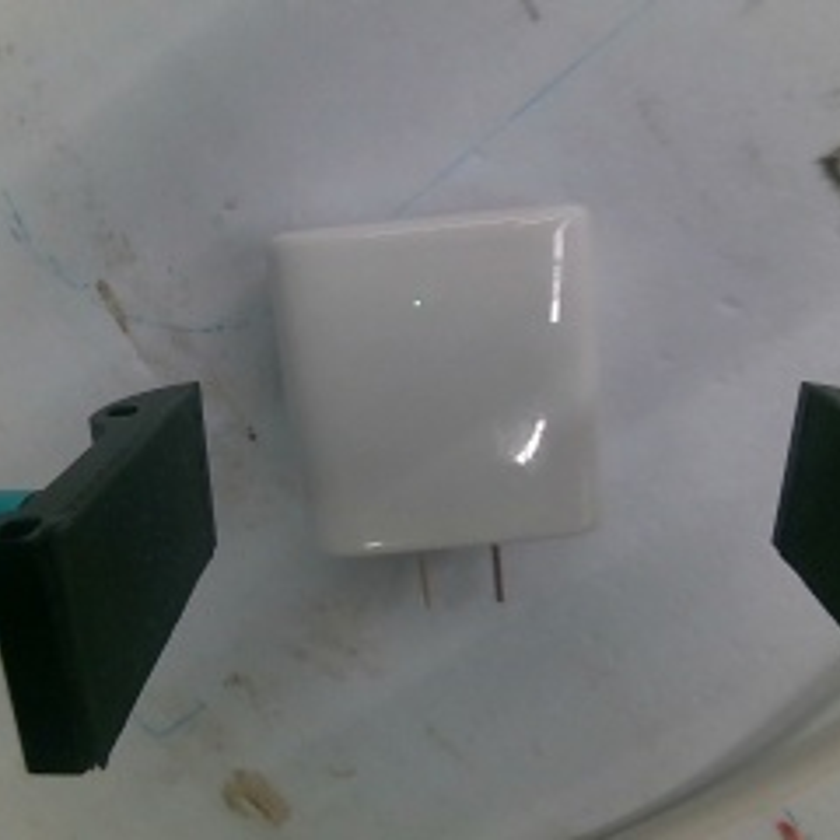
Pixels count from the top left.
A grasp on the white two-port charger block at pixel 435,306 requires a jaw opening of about four centimetres.
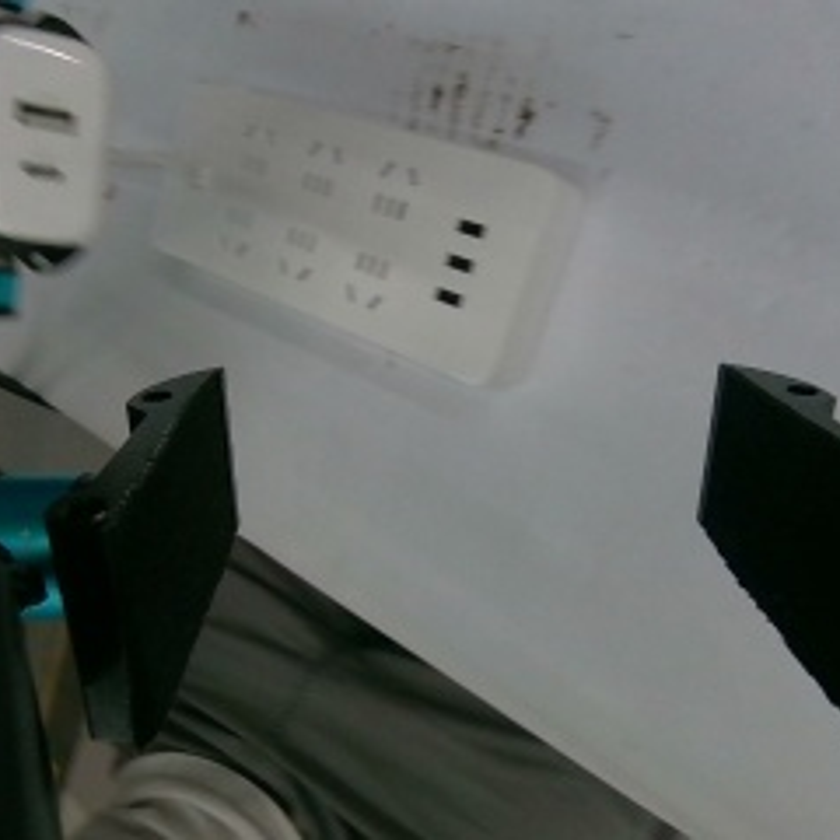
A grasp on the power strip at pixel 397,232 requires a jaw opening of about eight centimetres.
